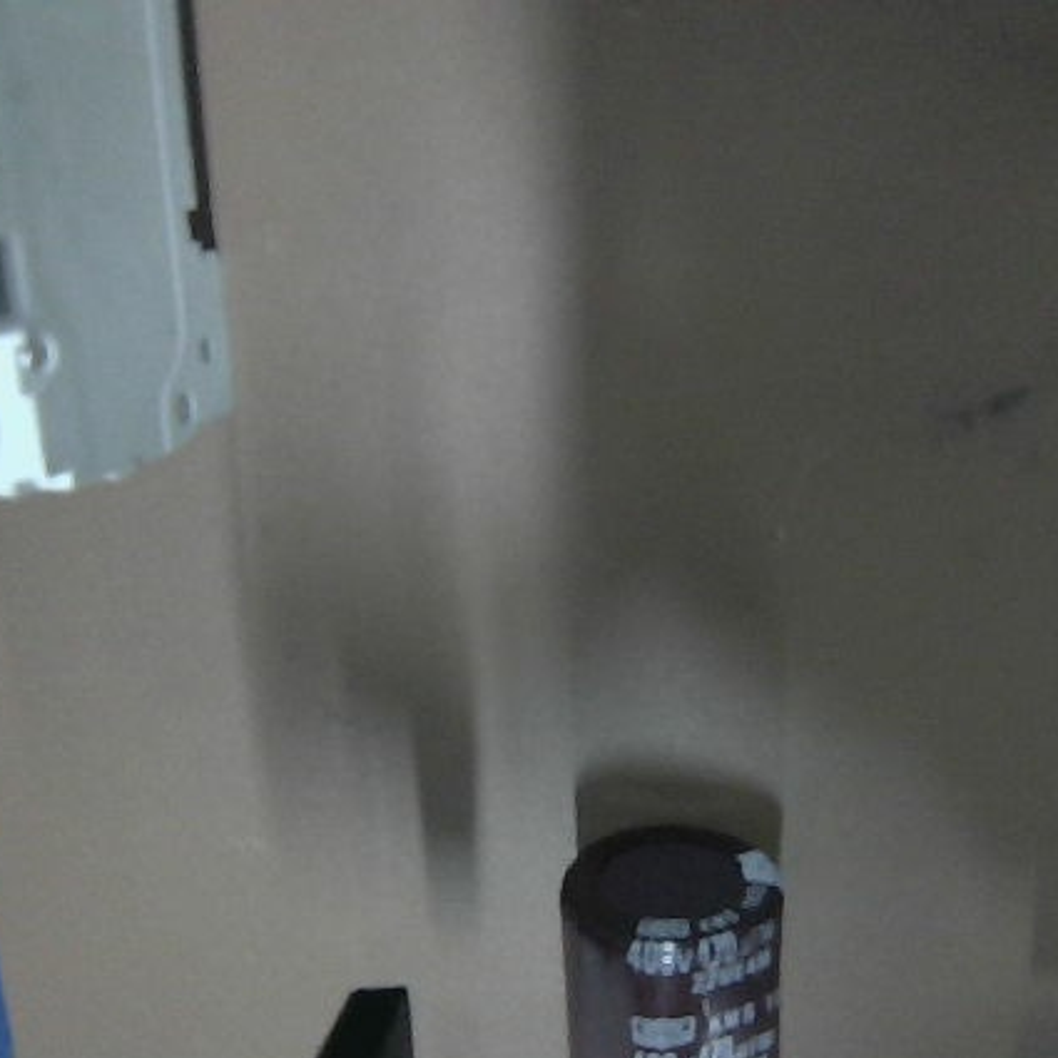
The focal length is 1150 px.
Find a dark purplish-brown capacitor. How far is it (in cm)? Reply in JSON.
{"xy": [670, 907], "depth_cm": 14.6}
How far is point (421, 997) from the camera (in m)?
0.18
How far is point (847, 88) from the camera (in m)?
0.13
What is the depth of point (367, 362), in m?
0.15
